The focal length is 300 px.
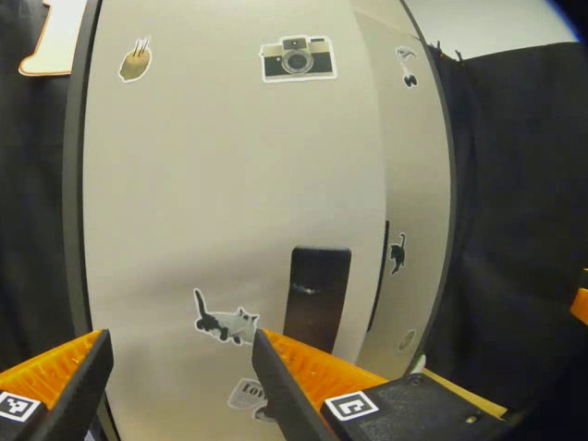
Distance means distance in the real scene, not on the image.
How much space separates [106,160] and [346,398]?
9.48 inches

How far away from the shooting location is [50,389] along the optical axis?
0.060 metres

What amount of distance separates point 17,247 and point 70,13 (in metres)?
0.660

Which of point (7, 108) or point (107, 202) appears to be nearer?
point (107, 202)

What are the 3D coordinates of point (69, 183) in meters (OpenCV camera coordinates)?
(-0.194, -0.037, 0.202)

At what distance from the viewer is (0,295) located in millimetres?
398

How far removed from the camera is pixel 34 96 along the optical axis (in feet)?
1.288

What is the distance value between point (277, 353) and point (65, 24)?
0.791m

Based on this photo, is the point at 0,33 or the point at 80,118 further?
the point at 0,33

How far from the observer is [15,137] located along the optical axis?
388mm

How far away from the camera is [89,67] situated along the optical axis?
0.196 metres

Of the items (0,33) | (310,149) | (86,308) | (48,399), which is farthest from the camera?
(0,33)

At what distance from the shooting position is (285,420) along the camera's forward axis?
91 mm

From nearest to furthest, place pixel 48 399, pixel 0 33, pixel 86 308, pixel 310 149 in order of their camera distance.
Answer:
pixel 48 399, pixel 310 149, pixel 86 308, pixel 0 33

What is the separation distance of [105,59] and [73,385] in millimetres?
286

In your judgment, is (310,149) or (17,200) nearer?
(310,149)

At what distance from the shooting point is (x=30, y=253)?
17.54 inches

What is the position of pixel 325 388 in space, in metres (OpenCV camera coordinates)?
(0.019, 0.071, 0.097)

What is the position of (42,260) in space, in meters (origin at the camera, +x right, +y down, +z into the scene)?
(-0.532, 0.113, 0.464)

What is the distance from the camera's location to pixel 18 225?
423 millimetres

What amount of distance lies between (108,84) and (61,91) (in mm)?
431

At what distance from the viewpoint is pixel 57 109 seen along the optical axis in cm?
42.9

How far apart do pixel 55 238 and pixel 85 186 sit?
43.1cm
